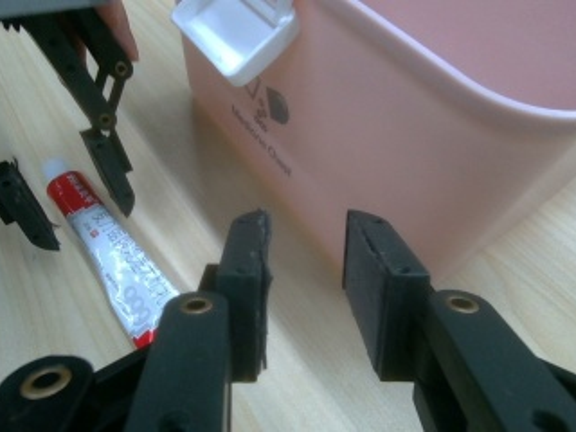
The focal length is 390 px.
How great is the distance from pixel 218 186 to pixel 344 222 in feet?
0.290

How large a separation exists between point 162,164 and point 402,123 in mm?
164

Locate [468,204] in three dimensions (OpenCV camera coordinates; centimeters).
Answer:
(5.5, -0.4, 12.1)

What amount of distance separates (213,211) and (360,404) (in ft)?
0.406

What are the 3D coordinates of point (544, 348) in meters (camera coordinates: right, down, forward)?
(0.126, 0.065, 0.197)

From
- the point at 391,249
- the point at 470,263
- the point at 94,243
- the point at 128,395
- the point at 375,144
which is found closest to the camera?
the point at 128,395

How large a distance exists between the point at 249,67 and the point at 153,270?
107 millimetres

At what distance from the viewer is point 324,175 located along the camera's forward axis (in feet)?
0.559

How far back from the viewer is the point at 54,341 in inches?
6.89

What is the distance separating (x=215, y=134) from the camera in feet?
0.838

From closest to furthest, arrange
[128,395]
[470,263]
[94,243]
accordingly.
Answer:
[128,395] < [94,243] < [470,263]

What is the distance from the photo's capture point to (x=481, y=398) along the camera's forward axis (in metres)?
0.051

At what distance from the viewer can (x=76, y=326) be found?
0.180 m

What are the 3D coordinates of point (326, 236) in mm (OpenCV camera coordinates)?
(19, 11, 201)

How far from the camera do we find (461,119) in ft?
0.325

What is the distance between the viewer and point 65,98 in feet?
0.860

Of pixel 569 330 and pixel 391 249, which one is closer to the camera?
pixel 391 249

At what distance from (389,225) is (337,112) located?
0.061 metres

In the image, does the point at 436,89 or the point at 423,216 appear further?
the point at 423,216

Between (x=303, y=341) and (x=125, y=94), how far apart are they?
8.10 inches

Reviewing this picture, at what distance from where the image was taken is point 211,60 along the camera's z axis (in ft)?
0.444

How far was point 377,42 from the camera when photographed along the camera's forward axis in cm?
10.8
